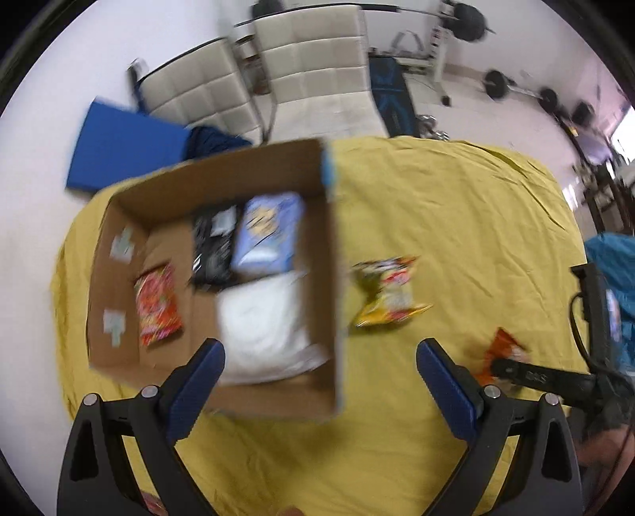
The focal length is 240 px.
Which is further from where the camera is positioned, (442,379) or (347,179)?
(347,179)

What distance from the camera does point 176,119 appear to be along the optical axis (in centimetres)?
69.2

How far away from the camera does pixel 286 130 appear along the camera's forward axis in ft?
2.581

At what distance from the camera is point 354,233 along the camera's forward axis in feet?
1.038

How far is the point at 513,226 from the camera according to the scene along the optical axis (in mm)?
285

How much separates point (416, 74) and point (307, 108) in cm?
145.1

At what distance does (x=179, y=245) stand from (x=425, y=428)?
43.7 cm

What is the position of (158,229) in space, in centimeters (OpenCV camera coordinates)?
(-27.9, -6.9, 35.2)

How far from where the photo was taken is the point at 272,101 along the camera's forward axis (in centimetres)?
83.3

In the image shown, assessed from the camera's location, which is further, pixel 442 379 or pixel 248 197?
pixel 248 197

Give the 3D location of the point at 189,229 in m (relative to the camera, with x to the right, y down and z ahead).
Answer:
(-0.203, -0.063, 0.341)

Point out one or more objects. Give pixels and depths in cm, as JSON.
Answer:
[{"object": "open brown cardboard box", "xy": [202, 309], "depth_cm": 30.9}, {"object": "yellow-clothed counter", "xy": [457, 222], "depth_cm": 30.3}, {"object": "crinkled yellow snack bag", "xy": [391, 292], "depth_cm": 25.6}]

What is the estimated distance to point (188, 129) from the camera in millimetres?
706

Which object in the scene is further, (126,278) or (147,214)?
(147,214)

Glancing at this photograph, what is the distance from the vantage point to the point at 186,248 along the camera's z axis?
33.4cm

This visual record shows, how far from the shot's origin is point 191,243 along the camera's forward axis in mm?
335

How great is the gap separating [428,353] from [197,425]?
336 mm
